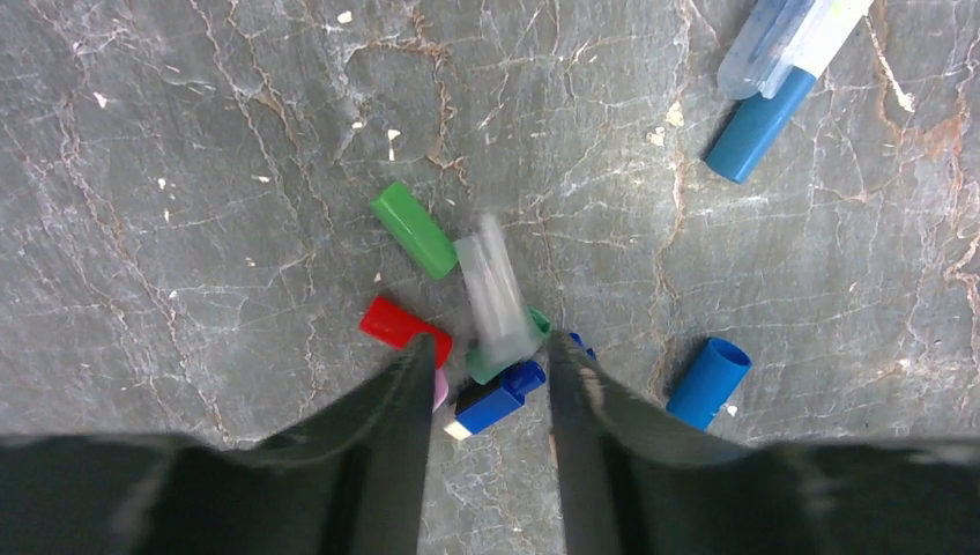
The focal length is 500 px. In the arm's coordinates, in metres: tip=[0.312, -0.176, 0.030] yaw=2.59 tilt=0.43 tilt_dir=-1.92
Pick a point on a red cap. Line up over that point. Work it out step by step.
Red cap: at (399, 326)
Where the gripper would land: (493, 328)
Error right in the image ≈ -0.032 m
Error up in the image ≈ -0.003 m
Image right, in the arm's axes = (cos(yaw), sin(yaw)) = (cos(2.59), sin(2.59)) = (-0.852, 0.524)
Image up, in the arm's axes = (-sin(yaw), cos(yaw)) = (-0.524, -0.852)
Move = error right × image right + error up × image up = -0.032 × (-0.852, 0.524) + (-0.003) × (-0.524, -0.852) = (0.029, -0.014) m
New position = tip + move = (0.312, -0.176) + (0.029, -0.014) = (0.341, -0.190) m
Distance to move = √(0.029² + (-0.014)²) = 0.032 m
Lined up before moving (within 0.02 m)? 0.032 ≥ 0.02, so no
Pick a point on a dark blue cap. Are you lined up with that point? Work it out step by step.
Dark blue cap: at (528, 377)
Where the gripper would land: (493, 328)
Error right in the image ≈ 0.011 m
Error up in the image ≈ -0.021 m
Image right, in the arm's axes = (cos(yaw), sin(yaw)) = (cos(2.59), sin(2.59)) = (-0.852, 0.524)
Image up, in the arm's axes = (-sin(yaw), cos(yaw)) = (-0.524, -0.852)
Move = error right × image right + error up × image up = 0.011 × (-0.852, 0.524) + (-0.021) × (-0.524, -0.852) = (0.002, 0.024) m
New position = tip + move = (0.312, -0.176) + (0.002, 0.024) = (0.314, -0.152) m
Distance to move = √(0.002² + 0.024²) = 0.024 m
Lined up (within 0.02 m)? 0.024 ≥ 0.02, so no
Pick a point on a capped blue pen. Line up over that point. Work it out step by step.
Capped blue pen: at (763, 110)
Where the gripper would land: (493, 328)
Error right in the image ≈ 0.069 m
Error up in the image ≈ 0.065 m
Image right, in the arm's axes = (cos(yaw), sin(yaw)) = (cos(2.59), sin(2.59)) = (-0.852, 0.524)
Image up, in the arm's axes = (-sin(yaw), cos(yaw)) = (-0.524, -0.852)
Move = error right × image right + error up × image up = 0.069 × (-0.852, 0.524) + 0.065 × (-0.524, -0.852) = (-0.093, -0.019) m
New position = tip + move = (0.312, -0.176) + (-0.093, -0.019) = (0.219, -0.195) m
Distance to move = √((-0.093)² + (-0.019)²) = 0.095 m
Lined up before moving (within 0.02 m)? 0.095 ≥ 0.02, so no
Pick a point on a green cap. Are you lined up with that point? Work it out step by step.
Green cap: at (414, 229)
Where the gripper would land: (493, 328)
Error right in the image ≈ -0.024 m
Error up in the image ≈ 0.031 m
Image right, in the arm's axes = (cos(yaw), sin(yaw)) = (cos(2.59), sin(2.59)) = (-0.852, 0.524)
Image up, in the arm's axes = (-sin(yaw), cos(yaw)) = (-0.524, -0.852)
Move = error right × image right + error up × image up = -0.024 × (-0.852, 0.524) + 0.031 × (-0.524, -0.852) = (0.004, -0.039) m
New position = tip + move = (0.312, -0.176) + (0.004, -0.039) = (0.316, -0.215) m
Distance to move = √(0.004² + (-0.039)²) = 0.039 m
Lined up (within 0.02 m)? 0.039 ≥ 0.02, so no
